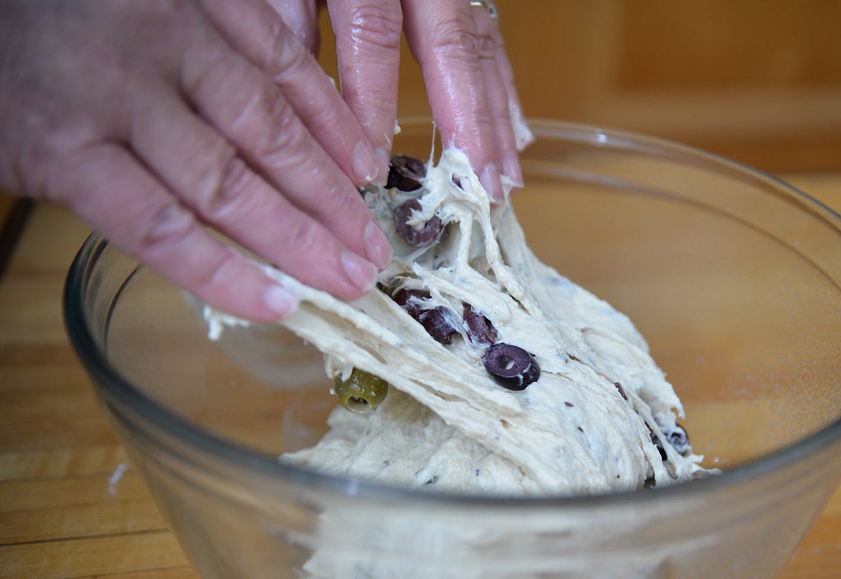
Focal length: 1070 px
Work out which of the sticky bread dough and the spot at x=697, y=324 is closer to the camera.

the sticky bread dough

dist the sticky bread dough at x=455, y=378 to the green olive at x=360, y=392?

3.0 cm

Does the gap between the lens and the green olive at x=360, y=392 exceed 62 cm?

no

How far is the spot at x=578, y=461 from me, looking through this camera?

29.6 cm

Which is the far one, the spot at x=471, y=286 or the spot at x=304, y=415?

the spot at x=304, y=415

